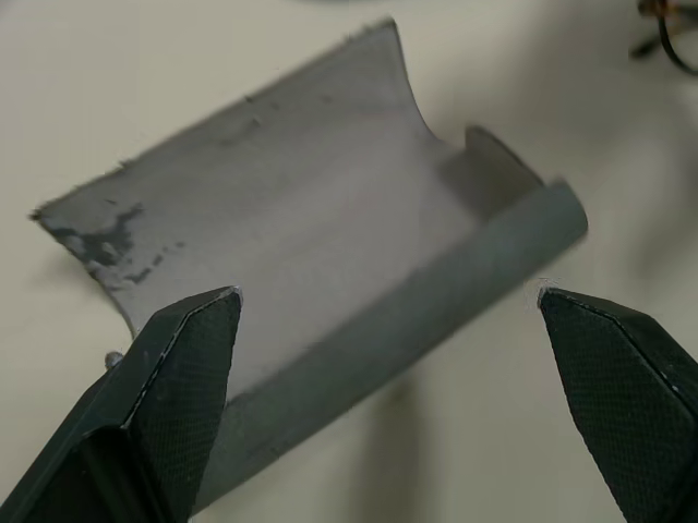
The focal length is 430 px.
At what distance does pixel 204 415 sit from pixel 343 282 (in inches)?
3.36

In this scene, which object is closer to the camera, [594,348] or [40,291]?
[594,348]

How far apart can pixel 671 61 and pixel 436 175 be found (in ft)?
0.39

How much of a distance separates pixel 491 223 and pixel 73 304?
156 mm

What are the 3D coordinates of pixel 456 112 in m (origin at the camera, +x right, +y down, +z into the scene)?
(0.046, -0.065, 0.185)

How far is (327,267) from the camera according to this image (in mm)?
160

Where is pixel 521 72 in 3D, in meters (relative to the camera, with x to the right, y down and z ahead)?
(0.077, -0.085, 0.192)

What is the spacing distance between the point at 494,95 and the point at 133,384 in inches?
7.14

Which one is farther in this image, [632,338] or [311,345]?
[311,345]

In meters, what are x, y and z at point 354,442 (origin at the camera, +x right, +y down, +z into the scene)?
(0.002, 0.054, 0.129)

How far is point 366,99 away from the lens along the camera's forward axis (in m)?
0.19

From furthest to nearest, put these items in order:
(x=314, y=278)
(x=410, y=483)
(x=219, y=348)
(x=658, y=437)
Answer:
(x=314, y=278) → (x=410, y=483) → (x=219, y=348) → (x=658, y=437)

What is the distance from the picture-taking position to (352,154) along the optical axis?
0.595 ft

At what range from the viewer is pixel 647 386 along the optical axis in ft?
0.21

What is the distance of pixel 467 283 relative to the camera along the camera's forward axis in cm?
12.5

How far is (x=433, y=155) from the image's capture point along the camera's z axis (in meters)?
0.18

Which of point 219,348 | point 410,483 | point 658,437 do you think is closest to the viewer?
point 658,437

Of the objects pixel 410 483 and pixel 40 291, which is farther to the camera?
pixel 40 291

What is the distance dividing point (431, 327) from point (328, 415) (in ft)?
0.12

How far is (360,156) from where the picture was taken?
0.593 ft

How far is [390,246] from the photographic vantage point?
160 millimetres

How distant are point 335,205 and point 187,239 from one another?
0.195 ft

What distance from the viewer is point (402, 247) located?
159mm
